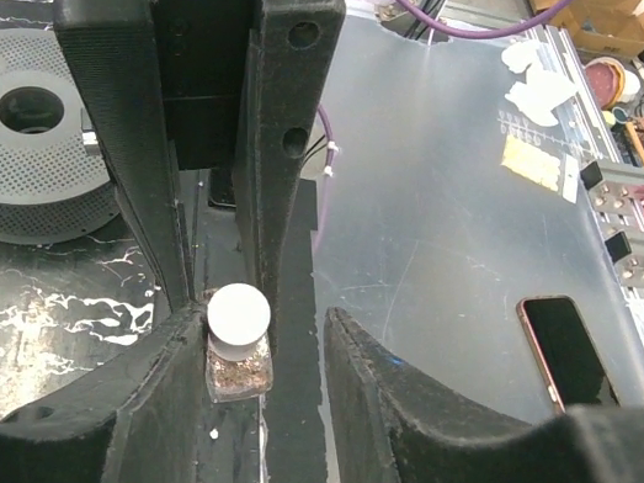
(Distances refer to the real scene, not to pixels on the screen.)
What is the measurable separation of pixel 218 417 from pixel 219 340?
334 mm

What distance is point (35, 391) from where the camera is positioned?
15.43 inches

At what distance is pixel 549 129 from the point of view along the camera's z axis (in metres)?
0.773

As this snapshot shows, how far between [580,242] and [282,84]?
2.072ft

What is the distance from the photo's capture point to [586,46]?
243.3cm

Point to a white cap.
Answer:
[238,316]

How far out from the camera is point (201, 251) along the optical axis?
505 mm

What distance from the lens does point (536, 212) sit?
681 millimetres

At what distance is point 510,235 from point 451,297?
13.1 cm

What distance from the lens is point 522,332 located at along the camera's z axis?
1.907ft

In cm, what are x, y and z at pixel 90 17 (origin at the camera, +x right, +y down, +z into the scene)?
(-5.2, -5.0, 11.5)

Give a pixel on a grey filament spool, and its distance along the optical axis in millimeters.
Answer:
[10,133], 420 millimeters

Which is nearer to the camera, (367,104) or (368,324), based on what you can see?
(368,324)

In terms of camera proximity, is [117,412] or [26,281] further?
[26,281]

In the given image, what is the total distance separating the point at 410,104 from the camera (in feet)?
2.321

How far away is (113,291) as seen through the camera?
453 mm

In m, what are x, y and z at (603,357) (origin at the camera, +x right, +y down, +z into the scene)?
(0.303, 0.126, 0.600)

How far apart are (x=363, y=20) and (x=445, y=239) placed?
0.357m

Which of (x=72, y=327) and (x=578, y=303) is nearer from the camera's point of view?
(x=72, y=327)
